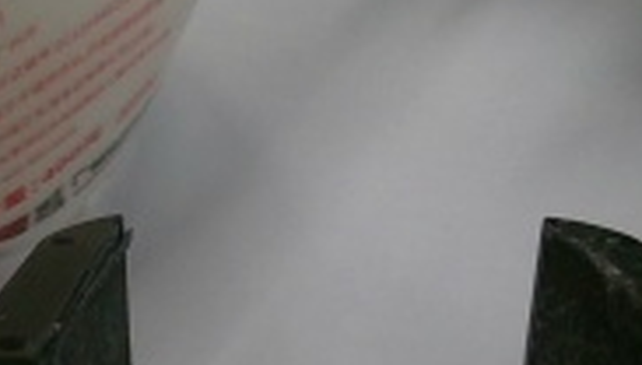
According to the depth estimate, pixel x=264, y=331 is 0.178m from the camera.
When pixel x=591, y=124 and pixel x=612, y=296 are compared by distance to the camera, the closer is pixel x=612, y=296.
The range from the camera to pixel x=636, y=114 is 0.257m.
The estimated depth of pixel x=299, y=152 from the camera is 0.209m.
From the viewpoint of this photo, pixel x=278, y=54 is 0.225m away.
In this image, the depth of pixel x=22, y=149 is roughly 0.127m.
